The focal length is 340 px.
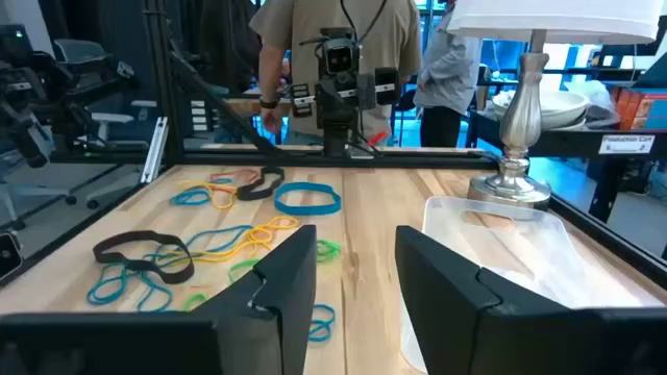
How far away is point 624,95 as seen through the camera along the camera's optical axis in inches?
52.55

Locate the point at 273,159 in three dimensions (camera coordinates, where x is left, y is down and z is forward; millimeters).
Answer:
(131, -58, 765)

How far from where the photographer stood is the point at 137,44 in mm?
2397

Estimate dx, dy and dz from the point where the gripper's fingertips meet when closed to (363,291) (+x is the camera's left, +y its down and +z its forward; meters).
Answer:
(-0.023, 0.095, 0.257)

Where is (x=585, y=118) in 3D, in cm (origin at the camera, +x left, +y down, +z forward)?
(-98.0, -26.1, 129.9)

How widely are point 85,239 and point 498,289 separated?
536mm

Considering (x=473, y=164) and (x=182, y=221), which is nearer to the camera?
(x=182, y=221)

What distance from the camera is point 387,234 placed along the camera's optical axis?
0.482 m

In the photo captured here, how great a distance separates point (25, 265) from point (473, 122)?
1.484 metres

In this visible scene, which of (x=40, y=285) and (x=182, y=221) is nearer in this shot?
(x=40, y=285)

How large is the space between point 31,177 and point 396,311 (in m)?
2.878

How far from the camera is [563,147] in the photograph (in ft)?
4.044

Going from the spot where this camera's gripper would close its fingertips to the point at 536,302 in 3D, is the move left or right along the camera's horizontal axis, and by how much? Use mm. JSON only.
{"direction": "right", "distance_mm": 28}

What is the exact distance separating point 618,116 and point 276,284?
5.577ft

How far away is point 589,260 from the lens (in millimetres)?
425

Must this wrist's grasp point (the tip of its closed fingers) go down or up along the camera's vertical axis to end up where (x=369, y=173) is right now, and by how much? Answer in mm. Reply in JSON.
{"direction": "up", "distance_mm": 45}

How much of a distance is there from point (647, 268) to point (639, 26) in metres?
0.283

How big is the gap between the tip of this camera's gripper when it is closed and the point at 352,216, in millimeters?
426

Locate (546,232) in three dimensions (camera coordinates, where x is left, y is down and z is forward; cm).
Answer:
(-31.5, 6.9, 49.3)

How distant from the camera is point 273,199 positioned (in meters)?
0.591

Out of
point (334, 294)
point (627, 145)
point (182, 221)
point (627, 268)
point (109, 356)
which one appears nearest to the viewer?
point (109, 356)

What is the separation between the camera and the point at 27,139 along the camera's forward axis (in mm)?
526

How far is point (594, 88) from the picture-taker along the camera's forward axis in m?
1.364

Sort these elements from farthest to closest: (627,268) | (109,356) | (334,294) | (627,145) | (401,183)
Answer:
(627,145), (401,183), (627,268), (334,294), (109,356)

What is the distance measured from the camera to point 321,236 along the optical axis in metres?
0.472

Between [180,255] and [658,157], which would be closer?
[180,255]

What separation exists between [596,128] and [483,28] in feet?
3.859
